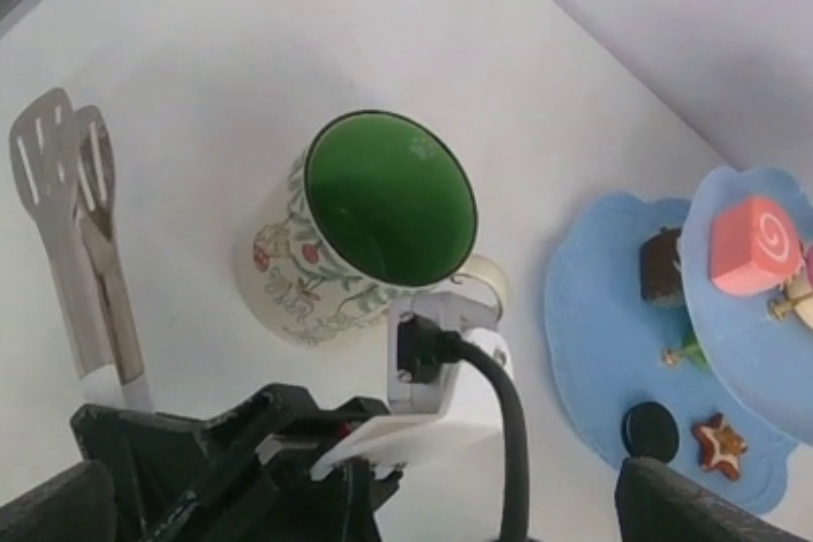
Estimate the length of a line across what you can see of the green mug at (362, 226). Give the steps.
True span: about 11.1 cm
Opposite edges: (342, 116), (380, 324)
Span in the image = sqrt((380 - 342)^2 + (324 - 116)^2) = 211 px
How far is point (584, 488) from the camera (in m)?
0.597
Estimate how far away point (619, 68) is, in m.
0.734
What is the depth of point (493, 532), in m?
0.554
